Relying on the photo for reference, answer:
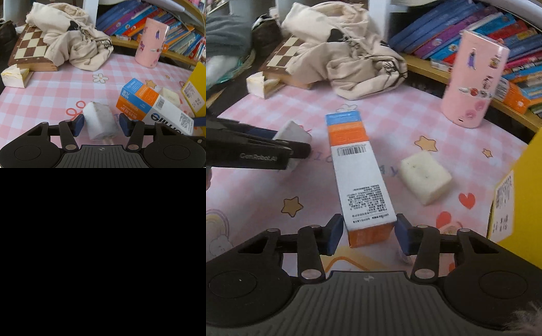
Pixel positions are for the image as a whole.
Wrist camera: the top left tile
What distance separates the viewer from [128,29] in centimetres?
40.9

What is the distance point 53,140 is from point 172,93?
266 millimetres

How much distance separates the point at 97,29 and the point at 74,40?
202 mm

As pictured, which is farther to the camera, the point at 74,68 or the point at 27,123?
the point at 74,68

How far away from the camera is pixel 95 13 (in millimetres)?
286

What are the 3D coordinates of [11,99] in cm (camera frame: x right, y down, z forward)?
(-20.5, 3.0, 17.0)

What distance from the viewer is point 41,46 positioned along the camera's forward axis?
0.226 meters

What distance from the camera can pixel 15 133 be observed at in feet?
0.403

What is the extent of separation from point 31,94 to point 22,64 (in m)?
0.085

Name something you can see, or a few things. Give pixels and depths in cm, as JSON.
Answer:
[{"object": "beige cloth", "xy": [73, 41], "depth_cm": 24.9}, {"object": "white plug charger", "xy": [100, 121], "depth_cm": 12.7}]

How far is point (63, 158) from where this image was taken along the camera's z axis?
1.82 inches

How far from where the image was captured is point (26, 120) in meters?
0.146

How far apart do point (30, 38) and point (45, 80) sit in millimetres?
143

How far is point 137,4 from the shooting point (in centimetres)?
33.5

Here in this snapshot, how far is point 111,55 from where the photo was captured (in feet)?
1.198

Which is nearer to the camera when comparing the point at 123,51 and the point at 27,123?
the point at 27,123

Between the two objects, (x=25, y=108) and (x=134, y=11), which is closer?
(x=25, y=108)

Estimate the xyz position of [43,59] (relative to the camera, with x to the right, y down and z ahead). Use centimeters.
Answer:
(-14.0, -5.8, 21.7)
